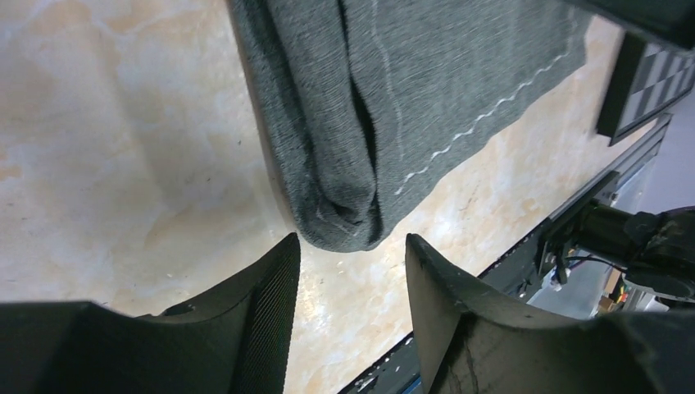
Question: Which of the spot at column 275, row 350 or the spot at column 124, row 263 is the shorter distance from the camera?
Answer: the spot at column 275, row 350

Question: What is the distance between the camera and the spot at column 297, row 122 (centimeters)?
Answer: about 14.2 cm

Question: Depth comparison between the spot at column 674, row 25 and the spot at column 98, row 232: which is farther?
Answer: the spot at column 674, row 25

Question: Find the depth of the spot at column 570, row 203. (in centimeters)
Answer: about 42.1 cm

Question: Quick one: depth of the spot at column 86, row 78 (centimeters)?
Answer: about 10.0 cm

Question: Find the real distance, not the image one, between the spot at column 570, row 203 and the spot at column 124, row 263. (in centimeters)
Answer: about 45.1 cm

